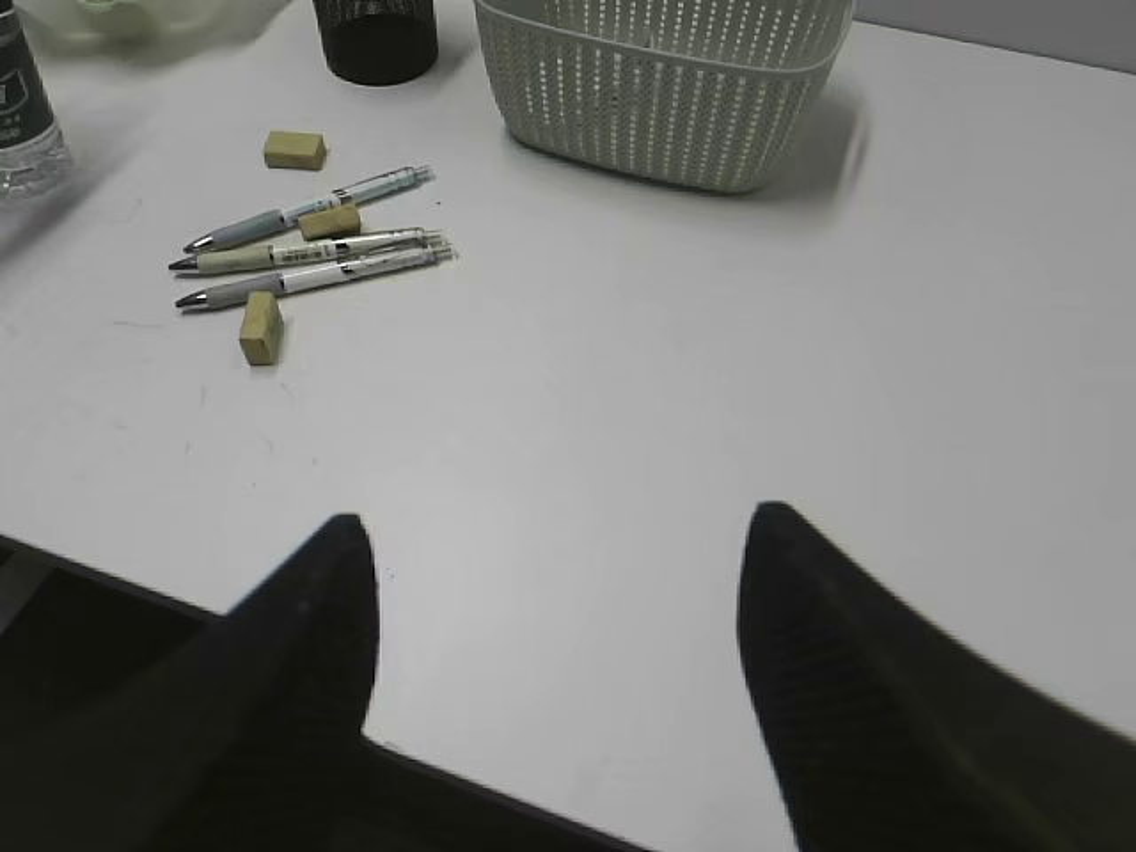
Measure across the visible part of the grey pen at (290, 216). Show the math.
True size ≈ 14.5 cm
Opposite edges: (185, 251), (429, 170)
Apparent size = √((429 − 185)² + (251 − 170)²) = 257 px
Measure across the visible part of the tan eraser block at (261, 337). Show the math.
True size ≈ 3.8 cm
Opposite edges: (261, 291), (261, 364)
Apparent size = 364 − 291 = 73 px
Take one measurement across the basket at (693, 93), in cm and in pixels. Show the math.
True size ≈ 18.5 cm
Opposite edges: (496, 96), (817, 96)
Apparent size = 817 − 496 = 321 px
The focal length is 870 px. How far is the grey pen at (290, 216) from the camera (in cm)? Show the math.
Depth = focal length × true size ÷ apparent size = 870 × 14.5 ÷ 257 = 49.1 cm
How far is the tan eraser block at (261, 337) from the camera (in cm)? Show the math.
Depth = focal length × true size ÷ apparent size = 870 × 3.8 ÷ 73 = 45.3 cm
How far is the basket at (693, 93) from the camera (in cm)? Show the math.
Depth = focal length × true size ÷ apparent size = 870 × 18.5 ÷ 321 = 50.1 cm
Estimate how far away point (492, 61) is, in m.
0.50
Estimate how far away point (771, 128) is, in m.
0.47
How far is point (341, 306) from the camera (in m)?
0.46
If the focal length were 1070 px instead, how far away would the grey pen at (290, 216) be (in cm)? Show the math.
Depth = focal length × true size ÷ apparent size = 1070 × 14.5 ÷ 257 = 60.4 cm
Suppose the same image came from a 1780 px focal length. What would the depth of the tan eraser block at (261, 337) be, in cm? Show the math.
Depth = focal length × true size ÷ apparent size = 1780 × 3.8 ÷ 73 = 92.7 cm
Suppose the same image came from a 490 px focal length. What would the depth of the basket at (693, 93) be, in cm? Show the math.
Depth = focal length × true size ÷ apparent size = 490 × 18.5 ÷ 321 = 28.2 cm
